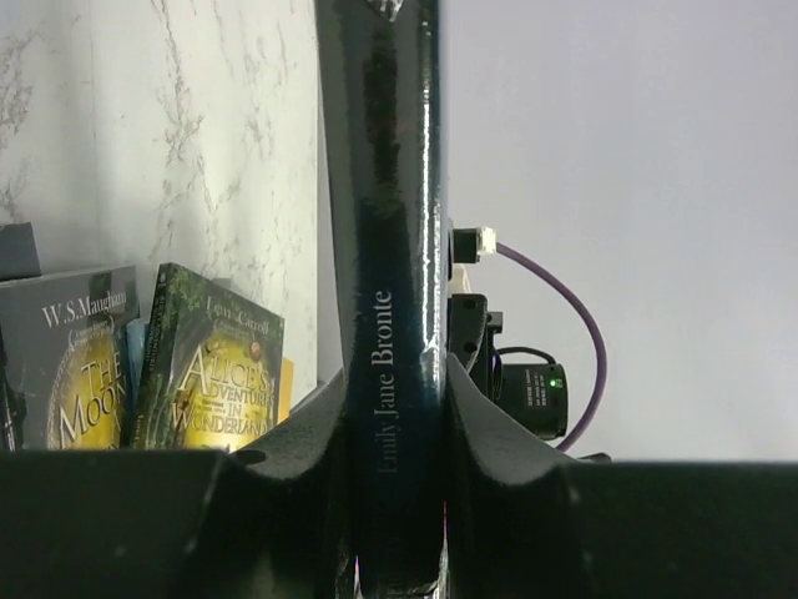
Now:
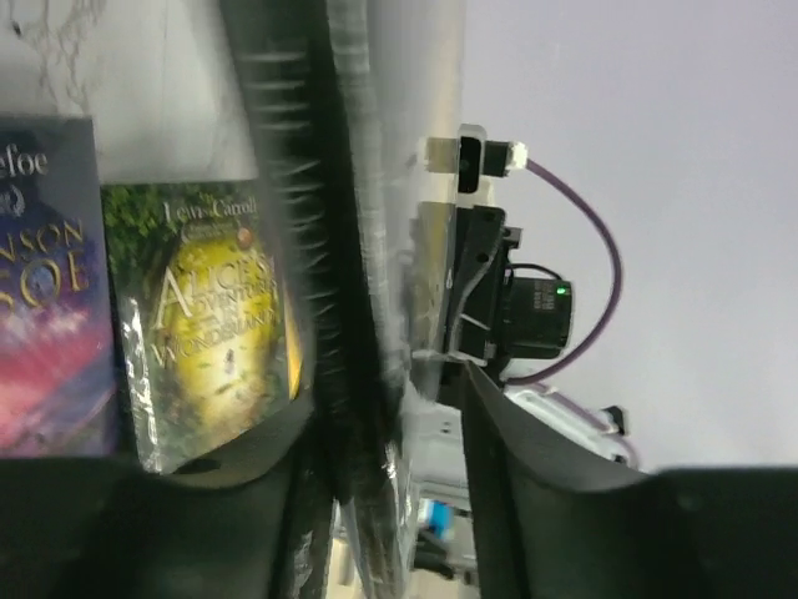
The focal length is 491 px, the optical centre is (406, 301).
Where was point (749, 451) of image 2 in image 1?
hidden
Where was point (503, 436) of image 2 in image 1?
on the gripper
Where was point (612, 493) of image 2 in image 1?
on the gripper
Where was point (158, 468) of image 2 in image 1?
on the gripper
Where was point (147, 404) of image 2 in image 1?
hidden
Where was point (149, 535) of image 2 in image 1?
on the gripper
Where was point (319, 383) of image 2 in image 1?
on the gripper
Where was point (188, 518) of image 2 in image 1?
on the gripper
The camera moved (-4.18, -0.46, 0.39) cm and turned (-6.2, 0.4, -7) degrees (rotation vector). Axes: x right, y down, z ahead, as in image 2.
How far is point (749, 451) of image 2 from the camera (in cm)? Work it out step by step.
In image 1: hidden, so can't triangulate
Estimated depth ≈ 86.6 cm
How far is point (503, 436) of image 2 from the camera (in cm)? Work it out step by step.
In image 1: it moves with the camera, so can't triangulate
Estimated depth ≈ 10.1 cm
